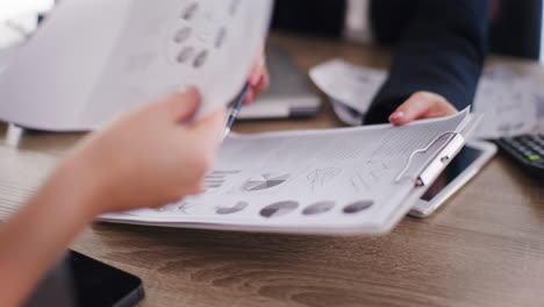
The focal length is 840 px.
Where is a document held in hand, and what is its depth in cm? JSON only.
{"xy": [317, 179], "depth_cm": 66.2}
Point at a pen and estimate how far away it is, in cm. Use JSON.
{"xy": [236, 109], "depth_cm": 70.8}
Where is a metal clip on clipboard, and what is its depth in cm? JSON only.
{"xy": [436, 161], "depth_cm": 63.3}
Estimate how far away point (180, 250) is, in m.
0.682
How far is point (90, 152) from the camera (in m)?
0.541
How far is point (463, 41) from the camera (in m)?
0.981
